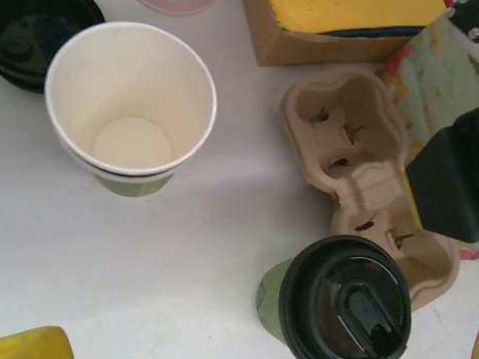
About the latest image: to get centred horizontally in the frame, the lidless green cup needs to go right.
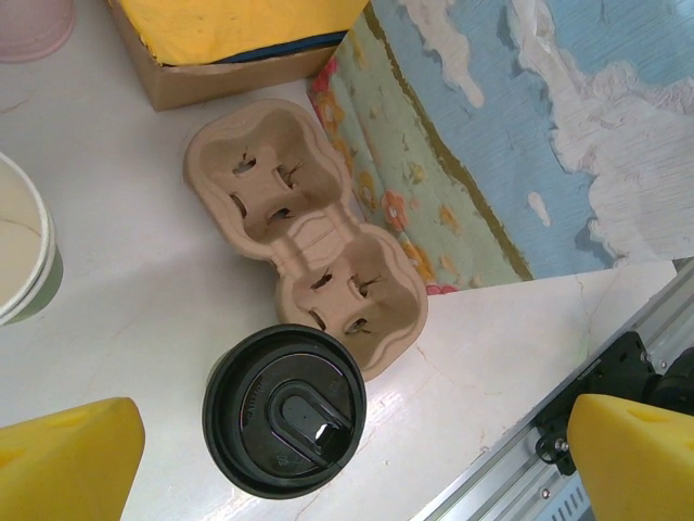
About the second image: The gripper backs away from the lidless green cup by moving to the right.
